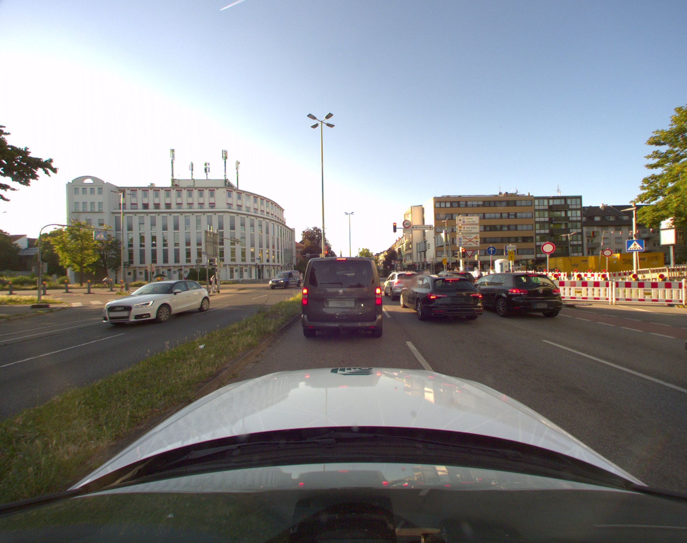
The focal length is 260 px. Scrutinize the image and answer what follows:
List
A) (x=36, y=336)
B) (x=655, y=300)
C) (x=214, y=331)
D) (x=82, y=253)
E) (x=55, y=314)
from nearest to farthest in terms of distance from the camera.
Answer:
(x=214, y=331) → (x=36, y=336) → (x=655, y=300) → (x=55, y=314) → (x=82, y=253)

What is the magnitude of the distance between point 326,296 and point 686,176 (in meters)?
18.7

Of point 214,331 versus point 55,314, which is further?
point 55,314

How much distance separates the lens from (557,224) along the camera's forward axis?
60.1 meters

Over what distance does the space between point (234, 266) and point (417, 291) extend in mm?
59001

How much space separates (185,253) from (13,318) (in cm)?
5004

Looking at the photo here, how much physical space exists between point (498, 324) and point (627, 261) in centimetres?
4375

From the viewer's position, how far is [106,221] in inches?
2145

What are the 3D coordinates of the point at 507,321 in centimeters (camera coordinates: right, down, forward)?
(476, 151, 767)

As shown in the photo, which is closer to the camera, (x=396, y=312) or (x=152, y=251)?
(x=396, y=312)

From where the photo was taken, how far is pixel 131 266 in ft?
183

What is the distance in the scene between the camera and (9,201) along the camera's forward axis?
11170 mm

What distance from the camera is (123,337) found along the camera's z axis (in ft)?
21.9

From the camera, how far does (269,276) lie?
68928 millimetres

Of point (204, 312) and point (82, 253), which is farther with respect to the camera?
point (82, 253)

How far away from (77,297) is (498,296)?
3641cm

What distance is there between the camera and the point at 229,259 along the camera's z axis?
190ft

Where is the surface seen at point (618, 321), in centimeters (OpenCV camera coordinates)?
(792, 148, 755)

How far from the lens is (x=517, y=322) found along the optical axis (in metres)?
7.47

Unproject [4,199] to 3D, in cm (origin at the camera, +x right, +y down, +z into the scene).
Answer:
(-1482, -299, 1108)

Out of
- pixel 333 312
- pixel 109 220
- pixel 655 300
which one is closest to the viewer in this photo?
pixel 333 312

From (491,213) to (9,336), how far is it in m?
69.3

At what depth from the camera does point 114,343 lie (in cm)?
608
